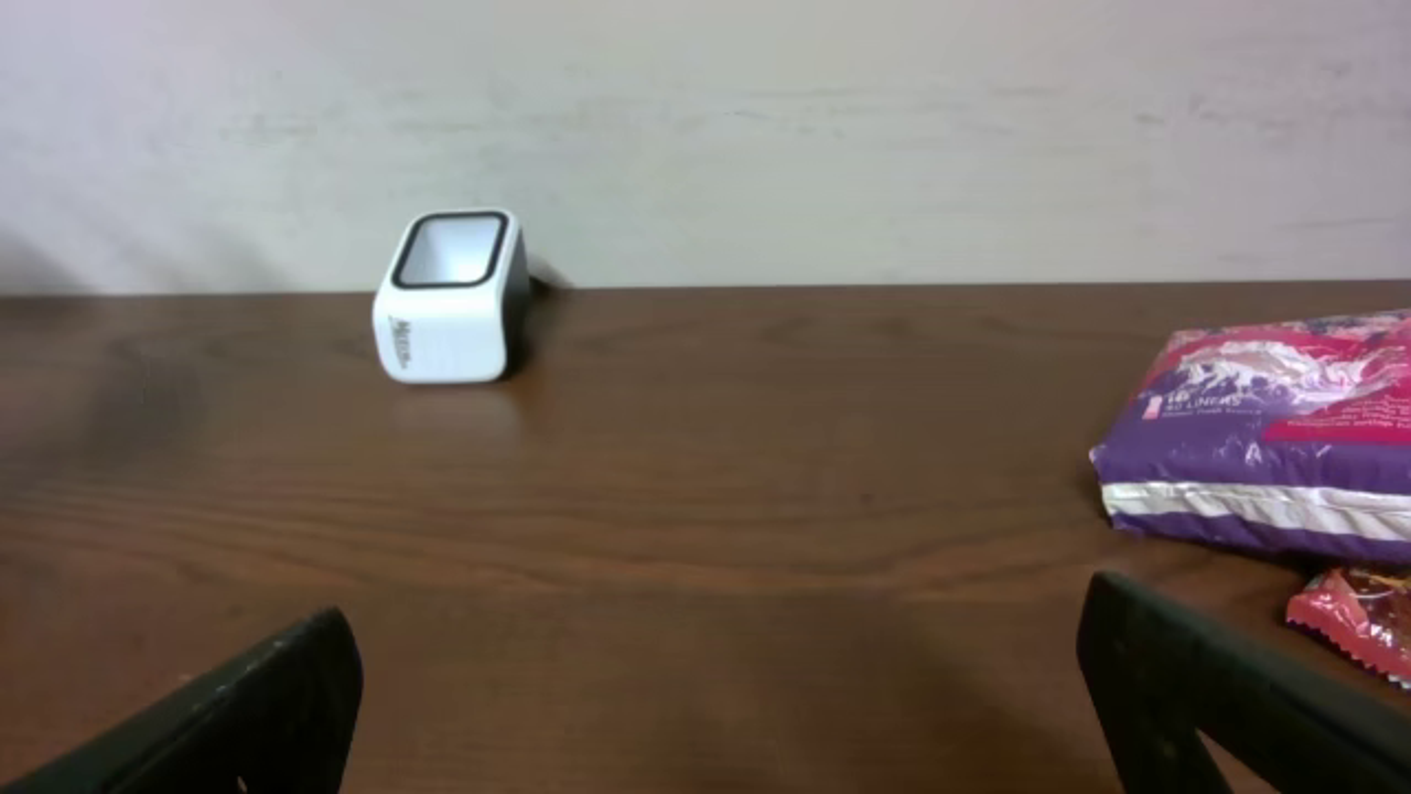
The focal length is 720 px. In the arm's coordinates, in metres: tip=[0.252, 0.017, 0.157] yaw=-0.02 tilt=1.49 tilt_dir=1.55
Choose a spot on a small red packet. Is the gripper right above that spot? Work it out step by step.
Small red packet: pixel (1350, 605)
Spot straight below the gripper: below the picture
Error right in the picture ≈ 0.249 m
Error up in the picture ≈ 0.137 m
Picture right, in the arm's axes = (cos(yaw), sin(yaw)) = (cos(-0.02), sin(-0.02)) = (1.000, -0.020)
Picture up, in the arm's axes = (-sin(yaw), cos(yaw)) = (0.020, 1.000)
Move = error right × picture right + error up × picture up = 0.249 × (1.000, -0.020) + 0.137 × (0.020, 1.000) = (0.252, 0.132) m
Target = tip + move = (0.252, 0.017) + (0.252, 0.132) = (0.504, 0.149) m
Distance to move = √(0.252² + 0.132²) = 0.284 m
Lined up (within 0.02 m)? 0.284 ≥ 0.02, so no
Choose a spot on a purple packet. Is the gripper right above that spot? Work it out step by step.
Purple packet: pixel (1251, 459)
Spot straight below the gripper: below the picture
Error right in the picture ≈ 0.219 m
Error up in the picture ≈ 0.172 m
Picture right, in the arm's axes = (cos(yaw), sin(yaw)) = (cos(-0.02), sin(-0.02)) = (1.000, -0.020)
Picture up, in the arm's axes = (-sin(yaw), cos(yaw)) = (0.020, 1.000)
Move = error right × picture right + error up × picture up = 0.219 × (1.000, -0.020) + 0.172 × (0.020, 1.000) = (0.222, 0.168) m
Target = tip + move = (0.252, 0.017) + (0.222, 0.168) = (0.474, 0.185) m
Distance to move = √(0.222² + 0.168²) = 0.278 m
Lined up (within 0.02 m)? 0.278 ≥ 0.02, so no
